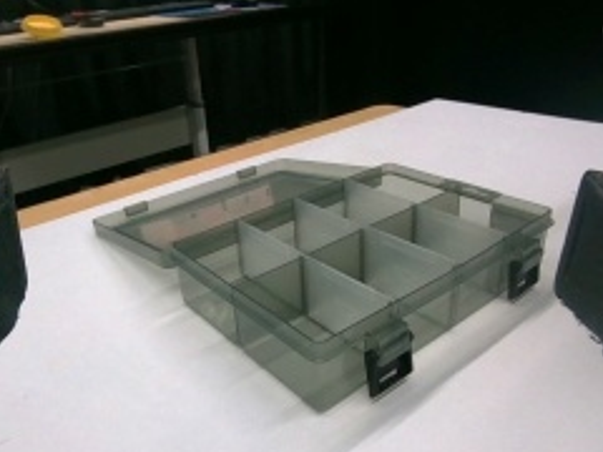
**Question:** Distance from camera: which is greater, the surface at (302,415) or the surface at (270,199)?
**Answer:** surface at (270,199)

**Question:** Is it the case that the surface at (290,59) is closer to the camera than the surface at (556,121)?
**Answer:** no

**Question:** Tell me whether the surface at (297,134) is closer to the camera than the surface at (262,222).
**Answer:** no

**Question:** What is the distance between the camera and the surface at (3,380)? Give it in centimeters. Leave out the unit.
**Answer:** 27

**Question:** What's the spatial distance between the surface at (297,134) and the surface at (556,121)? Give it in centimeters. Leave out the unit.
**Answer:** 32

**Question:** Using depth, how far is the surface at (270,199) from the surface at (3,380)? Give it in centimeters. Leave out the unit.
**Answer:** 26

